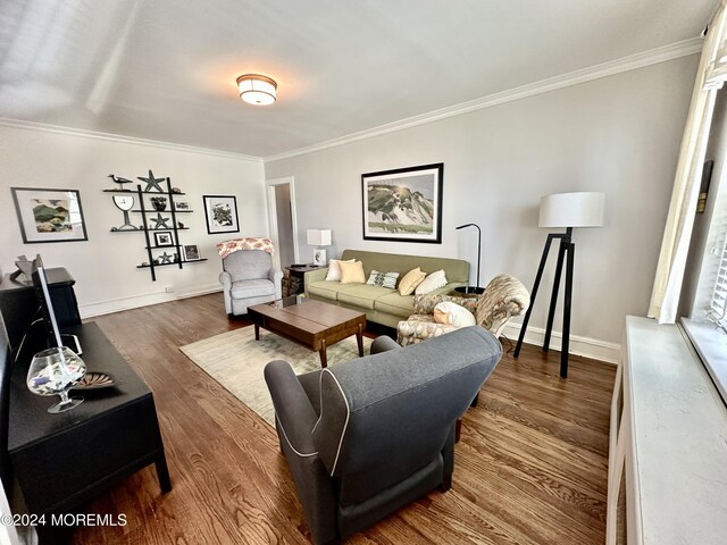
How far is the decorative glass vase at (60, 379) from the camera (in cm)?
120.0
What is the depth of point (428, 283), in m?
3.23
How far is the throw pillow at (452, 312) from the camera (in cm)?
224.8
